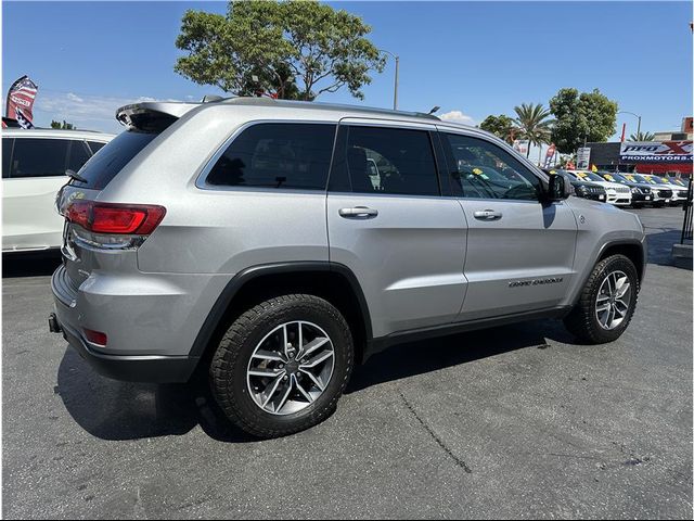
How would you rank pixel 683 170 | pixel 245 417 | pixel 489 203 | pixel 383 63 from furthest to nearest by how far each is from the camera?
pixel 683 170 → pixel 383 63 → pixel 489 203 → pixel 245 417

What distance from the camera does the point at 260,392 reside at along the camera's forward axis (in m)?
2.76

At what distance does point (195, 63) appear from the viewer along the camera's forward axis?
2523cm

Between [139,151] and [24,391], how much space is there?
2.00 metres

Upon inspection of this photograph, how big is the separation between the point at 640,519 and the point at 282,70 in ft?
87.6

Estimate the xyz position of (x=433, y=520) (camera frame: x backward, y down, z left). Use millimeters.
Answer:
(-2166, 1165, -387)

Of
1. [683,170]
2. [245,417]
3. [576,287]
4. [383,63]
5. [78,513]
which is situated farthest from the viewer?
[683,170]

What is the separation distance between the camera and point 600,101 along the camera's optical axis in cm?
5100

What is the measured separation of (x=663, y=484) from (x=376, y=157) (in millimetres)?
2358

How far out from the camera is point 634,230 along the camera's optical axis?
4367 mm

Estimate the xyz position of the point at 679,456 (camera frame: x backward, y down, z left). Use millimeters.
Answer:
(-2711, 1098, -1865)

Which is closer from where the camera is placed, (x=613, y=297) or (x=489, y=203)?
(x=489, y=203)

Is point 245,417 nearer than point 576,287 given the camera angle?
Yes

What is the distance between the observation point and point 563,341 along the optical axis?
4.50 metres

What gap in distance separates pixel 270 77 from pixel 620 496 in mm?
27089

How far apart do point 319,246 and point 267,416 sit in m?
0.99

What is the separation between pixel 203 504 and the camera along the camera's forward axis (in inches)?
88.2

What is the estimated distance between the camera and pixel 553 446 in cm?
277

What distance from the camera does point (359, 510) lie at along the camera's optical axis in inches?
87.2

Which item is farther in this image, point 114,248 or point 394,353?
point 394,353

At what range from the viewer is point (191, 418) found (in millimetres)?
2996

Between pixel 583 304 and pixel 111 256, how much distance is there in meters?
3.66

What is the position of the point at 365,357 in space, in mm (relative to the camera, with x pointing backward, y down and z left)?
(-3125, 628, -123)
